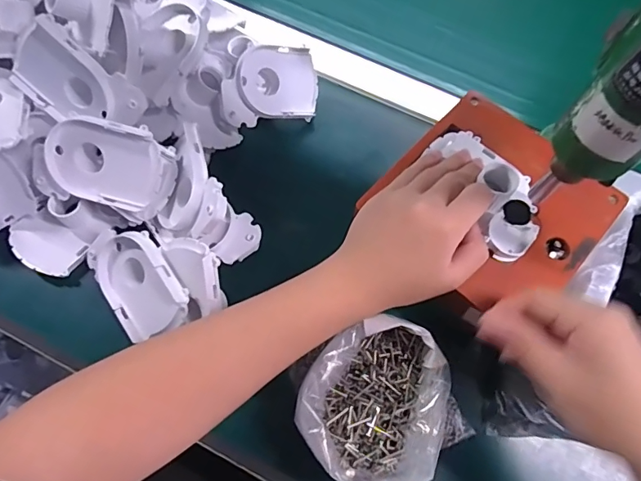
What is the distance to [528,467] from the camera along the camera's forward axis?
13.80 inches

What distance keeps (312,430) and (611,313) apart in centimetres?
18.7

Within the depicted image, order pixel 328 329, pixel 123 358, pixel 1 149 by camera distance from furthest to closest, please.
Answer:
pixel 1 149
pixel 328 329
pixel 123 358

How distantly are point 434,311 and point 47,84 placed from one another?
0.36 metres

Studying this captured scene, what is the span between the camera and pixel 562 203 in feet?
1.14

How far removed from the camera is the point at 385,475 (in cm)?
30.4

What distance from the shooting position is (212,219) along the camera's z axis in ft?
1.08

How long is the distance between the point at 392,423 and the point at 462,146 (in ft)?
0.69

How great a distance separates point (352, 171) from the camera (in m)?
0.44

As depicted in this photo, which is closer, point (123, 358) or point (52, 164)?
point (123, 358)

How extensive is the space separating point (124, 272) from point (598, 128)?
336mm

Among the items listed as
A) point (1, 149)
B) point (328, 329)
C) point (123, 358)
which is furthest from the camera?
point (1, 149)

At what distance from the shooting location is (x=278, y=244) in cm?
39.6

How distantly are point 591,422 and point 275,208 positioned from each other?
0.915 feet

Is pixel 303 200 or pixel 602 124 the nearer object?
pixel 602 124

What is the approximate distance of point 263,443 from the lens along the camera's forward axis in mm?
337

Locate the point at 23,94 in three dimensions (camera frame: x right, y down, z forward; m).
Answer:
(-0.237, -0.116, 0.366)

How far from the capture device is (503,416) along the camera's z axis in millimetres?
346

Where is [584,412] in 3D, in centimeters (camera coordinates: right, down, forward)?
(13.9, 9.0, 24.1)

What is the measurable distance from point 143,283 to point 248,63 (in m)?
0.21

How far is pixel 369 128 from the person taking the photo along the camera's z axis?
1.474 feet

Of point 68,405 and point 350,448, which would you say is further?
point 350,448

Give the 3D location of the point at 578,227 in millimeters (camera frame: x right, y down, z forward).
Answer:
(192, -10, 342)
